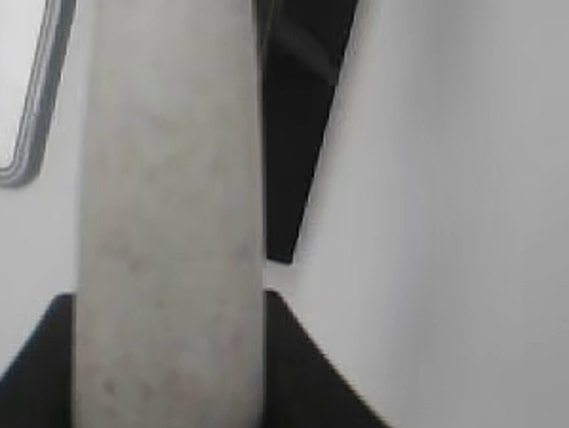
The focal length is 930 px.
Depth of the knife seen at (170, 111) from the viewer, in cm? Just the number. 8.4
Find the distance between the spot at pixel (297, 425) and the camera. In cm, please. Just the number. 8.7
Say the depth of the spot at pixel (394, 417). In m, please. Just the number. 0.400
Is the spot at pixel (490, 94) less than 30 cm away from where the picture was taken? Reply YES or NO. NO
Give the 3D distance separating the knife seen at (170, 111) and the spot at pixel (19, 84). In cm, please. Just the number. 32.0
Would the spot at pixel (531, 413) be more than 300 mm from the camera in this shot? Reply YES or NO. YES
